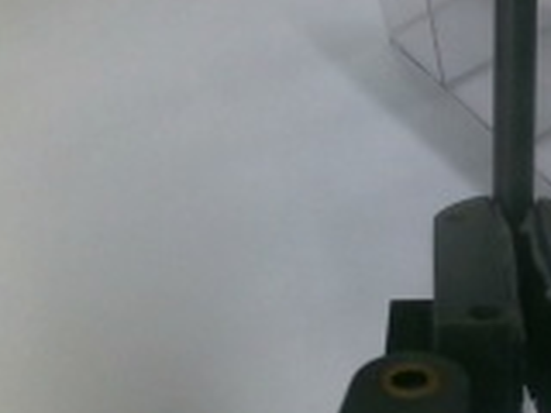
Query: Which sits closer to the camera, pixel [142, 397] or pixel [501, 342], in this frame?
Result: Pixel [501, 342].
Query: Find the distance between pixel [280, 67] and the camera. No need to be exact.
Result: 0.29 meters.
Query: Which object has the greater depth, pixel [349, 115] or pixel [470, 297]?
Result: Pixel [349, 115].
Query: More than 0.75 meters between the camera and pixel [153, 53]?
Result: No.
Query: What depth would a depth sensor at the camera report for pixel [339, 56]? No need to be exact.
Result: 0.29 meters.
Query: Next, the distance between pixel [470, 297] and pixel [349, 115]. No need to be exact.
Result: 0.19 meters.
